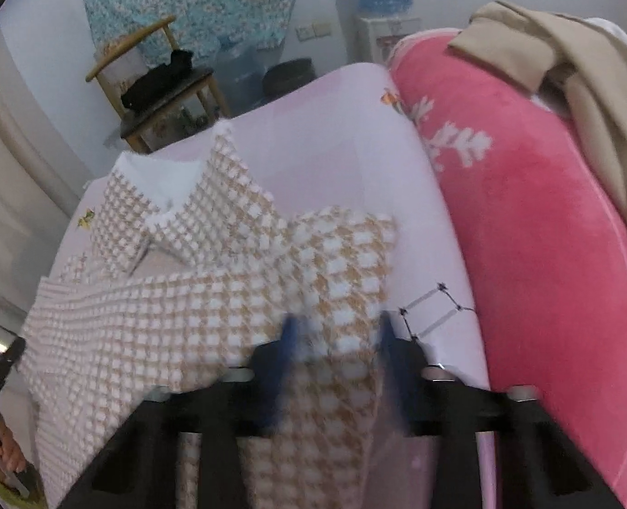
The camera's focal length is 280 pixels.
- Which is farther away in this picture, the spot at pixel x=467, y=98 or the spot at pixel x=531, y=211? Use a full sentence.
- Of the spot at pixel x=467, y=98 and the spot at pixel x=531, y=211, the one sitting further away is the spot at pixel x=467, y=98.
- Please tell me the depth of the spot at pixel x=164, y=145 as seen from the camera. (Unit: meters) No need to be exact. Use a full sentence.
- The spot at pixel x=164, y=145 has a depth from the camera of 1.27m.
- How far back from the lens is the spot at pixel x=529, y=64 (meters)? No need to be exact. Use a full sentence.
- Seen from the camera, the spot at pixel x=529, y=64 lies at a depth of 0.13m.
